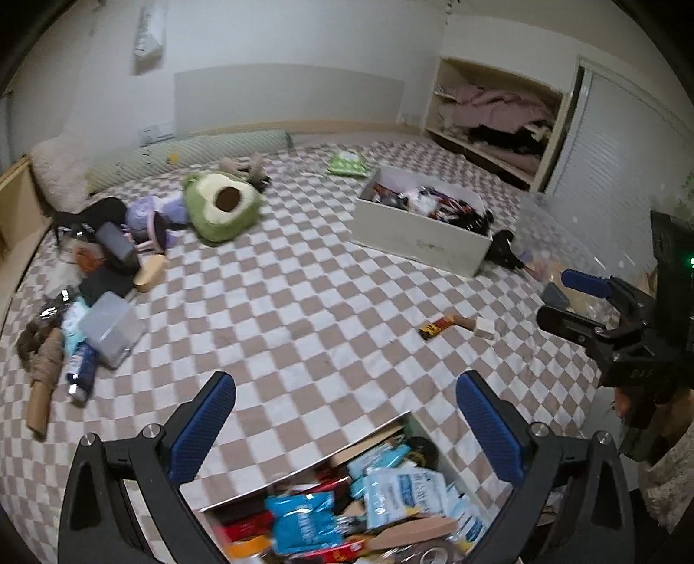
| sensor-to-point at <273, 416> distance | 12.5 in |
| camera-to-small pale block at <485, 328> distance | 17.7 in |
| the avocado plush at <221, 208> depth estimate | 20.2 in |
| the point at <411, 191> or the point at <342, 405> farther away | the point at <411, 191> |
| camera-to-point at <485, 214> distance | 22.5 in |
| the avocado plush at <221, 208> / the small pale block at <485, 328> distance | 23.2 in |
| Euclidean distance the point at <485, 214> to the point at <273, 416> | 24.6 in |
